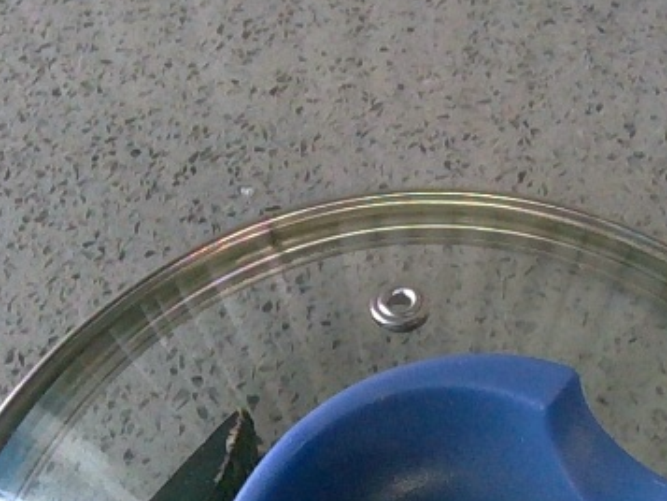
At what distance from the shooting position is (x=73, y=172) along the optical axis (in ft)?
0.634

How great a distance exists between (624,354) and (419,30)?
0.111 m

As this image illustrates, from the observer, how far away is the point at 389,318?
0.160m

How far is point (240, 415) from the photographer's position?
0.309ft

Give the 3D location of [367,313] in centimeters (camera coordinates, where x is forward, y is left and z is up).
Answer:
(16.1, -0.7, -1.4)

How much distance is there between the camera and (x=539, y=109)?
19.4cm

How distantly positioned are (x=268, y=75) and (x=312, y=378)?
0.300ft

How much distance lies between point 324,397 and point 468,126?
0.083 m

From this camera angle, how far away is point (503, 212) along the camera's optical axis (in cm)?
16.2

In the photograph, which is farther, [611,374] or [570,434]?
[611,374]

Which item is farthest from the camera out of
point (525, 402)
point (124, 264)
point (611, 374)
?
point (124, 264)

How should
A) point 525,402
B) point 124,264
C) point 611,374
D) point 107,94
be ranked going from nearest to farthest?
point 525,402, point 611,374, point 124,264, point 107,94

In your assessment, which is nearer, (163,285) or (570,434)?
(570,434)

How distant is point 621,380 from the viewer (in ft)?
0.483

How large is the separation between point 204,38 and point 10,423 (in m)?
0.120

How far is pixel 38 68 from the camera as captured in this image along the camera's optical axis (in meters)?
0.214

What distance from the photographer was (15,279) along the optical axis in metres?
0.177

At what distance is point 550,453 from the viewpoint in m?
0.079

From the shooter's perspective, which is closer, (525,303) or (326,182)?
(525,303)

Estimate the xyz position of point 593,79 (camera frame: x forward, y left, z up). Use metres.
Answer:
(0.199, -0.071, 0.047)

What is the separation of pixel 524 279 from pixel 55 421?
99mm

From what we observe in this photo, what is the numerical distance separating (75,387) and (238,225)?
1.84 inches

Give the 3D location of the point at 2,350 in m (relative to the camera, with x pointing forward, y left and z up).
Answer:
(0.168, 0.072, -0.022)
